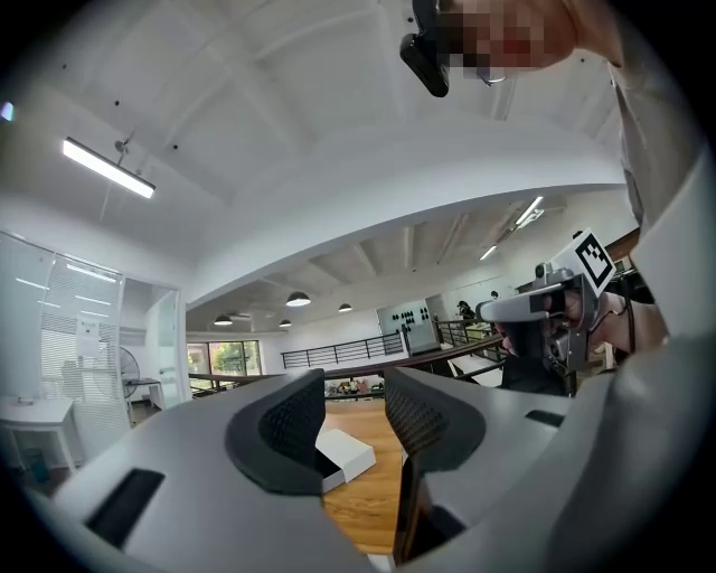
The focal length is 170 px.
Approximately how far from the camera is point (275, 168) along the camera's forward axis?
2.077 metres

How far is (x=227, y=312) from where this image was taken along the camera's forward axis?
454.3cm

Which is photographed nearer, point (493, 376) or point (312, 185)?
point (312, 185)

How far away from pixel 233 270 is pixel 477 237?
6.390 meters

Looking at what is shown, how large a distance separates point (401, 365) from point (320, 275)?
15.754 ft

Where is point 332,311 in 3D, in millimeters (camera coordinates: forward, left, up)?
(6921, 945, -1047)

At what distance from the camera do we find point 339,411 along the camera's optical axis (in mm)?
975

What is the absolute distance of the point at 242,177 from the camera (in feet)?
6.617

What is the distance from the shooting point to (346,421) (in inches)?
32.54

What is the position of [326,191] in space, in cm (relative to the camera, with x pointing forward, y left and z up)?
(168.7, 32.1, 103.9)

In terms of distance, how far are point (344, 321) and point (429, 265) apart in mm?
4160

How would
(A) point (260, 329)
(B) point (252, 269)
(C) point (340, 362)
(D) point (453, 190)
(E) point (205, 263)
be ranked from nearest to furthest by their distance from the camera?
(D) point (453, 190) < (B) point (252, 269) < (E) point (205, 263) < (A) point (260, 329) < (C) point (340, 362)

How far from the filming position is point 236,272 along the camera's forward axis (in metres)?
1.818

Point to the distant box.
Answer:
(348,456)

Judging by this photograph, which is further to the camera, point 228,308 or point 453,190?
point 228,308

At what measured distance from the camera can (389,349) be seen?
652.6 cm

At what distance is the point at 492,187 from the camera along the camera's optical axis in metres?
1.175

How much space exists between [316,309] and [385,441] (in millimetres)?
6779
